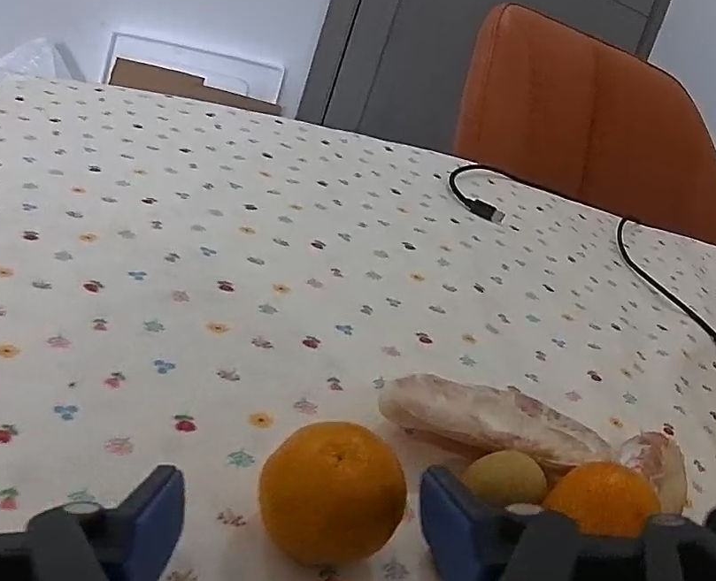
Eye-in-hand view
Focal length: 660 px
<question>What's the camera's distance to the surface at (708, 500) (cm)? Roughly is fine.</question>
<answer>25 centimetres</answer>
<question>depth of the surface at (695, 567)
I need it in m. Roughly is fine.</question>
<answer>0.08 metres</answer>
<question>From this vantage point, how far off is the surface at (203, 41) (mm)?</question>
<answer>1581 millimetres</answer>
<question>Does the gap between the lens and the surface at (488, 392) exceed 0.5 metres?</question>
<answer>no</answer>
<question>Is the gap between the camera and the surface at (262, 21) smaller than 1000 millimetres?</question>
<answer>no</answer>
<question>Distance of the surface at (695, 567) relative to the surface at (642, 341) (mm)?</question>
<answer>305 millimetres</answer>
